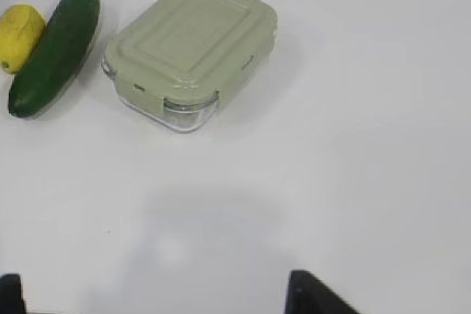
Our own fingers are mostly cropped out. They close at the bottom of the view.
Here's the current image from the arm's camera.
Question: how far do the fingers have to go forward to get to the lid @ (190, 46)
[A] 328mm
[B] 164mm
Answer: [A] 328mm

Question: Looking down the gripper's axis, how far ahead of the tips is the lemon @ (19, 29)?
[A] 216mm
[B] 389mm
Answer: [B] 389mm

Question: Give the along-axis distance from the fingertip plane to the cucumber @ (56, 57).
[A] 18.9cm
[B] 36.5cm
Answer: [B] 36.5cm

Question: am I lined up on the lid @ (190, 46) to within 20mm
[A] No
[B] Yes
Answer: [A] No

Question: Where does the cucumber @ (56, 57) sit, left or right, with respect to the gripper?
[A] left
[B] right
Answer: [A] left

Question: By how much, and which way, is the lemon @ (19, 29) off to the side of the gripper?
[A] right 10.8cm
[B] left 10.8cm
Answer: [B] left 10.8cm

